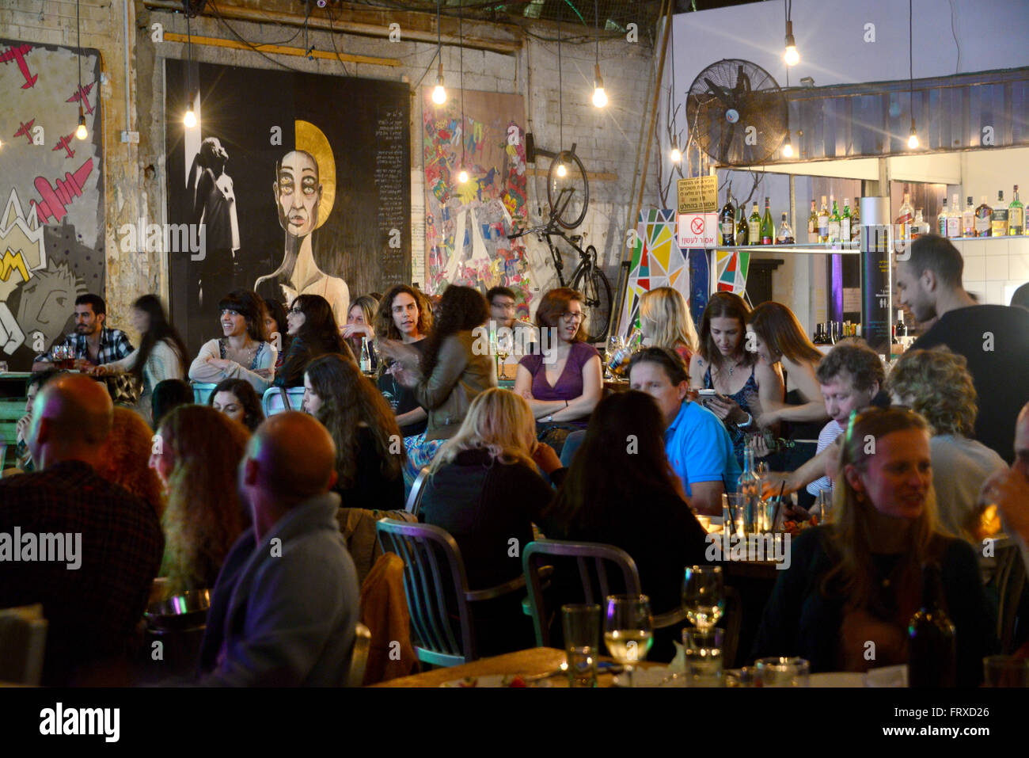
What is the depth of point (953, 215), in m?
8.266
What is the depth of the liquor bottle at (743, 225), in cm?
937.5
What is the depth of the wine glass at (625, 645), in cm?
251.4
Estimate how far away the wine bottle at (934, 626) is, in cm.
208.2
